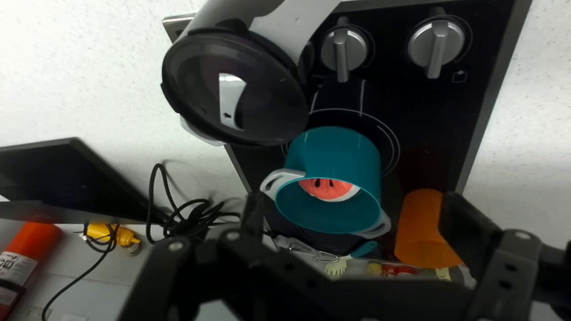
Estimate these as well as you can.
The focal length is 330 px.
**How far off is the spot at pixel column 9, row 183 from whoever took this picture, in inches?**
around 25.5 inches

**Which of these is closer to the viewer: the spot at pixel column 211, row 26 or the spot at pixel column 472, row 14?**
the spot at pixel column 211, row 26

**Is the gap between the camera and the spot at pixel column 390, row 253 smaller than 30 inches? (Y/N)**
Y

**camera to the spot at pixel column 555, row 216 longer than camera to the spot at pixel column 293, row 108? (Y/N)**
Y

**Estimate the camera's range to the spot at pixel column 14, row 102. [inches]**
around 18.0 inches

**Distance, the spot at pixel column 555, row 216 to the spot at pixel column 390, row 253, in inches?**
around 9.8 inches

